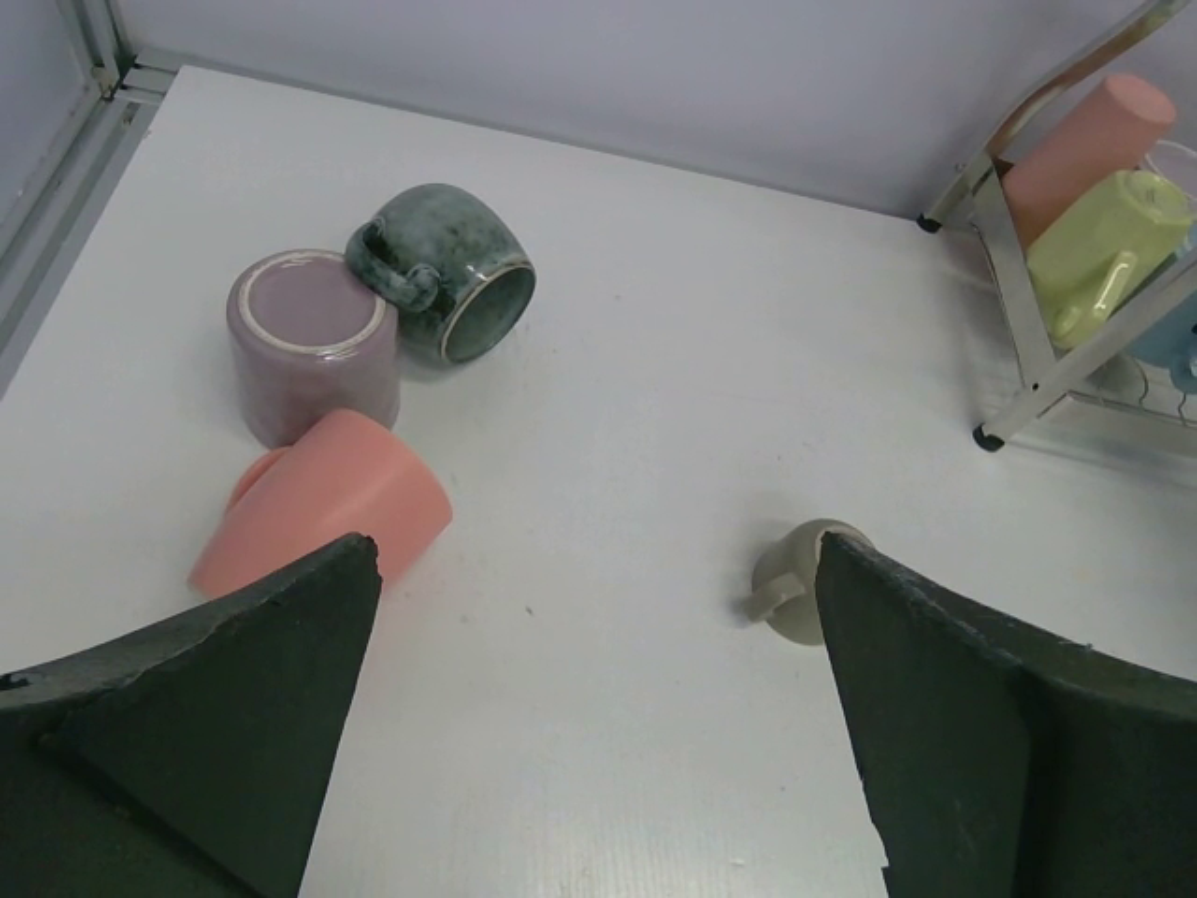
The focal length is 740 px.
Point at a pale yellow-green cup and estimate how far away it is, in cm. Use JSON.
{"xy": [1111, 238], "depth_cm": 52.8}
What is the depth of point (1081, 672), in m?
0.076
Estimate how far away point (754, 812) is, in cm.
37.2
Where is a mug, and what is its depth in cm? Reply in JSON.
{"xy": [434, 253], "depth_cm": 40.2}
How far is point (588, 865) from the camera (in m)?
0.340
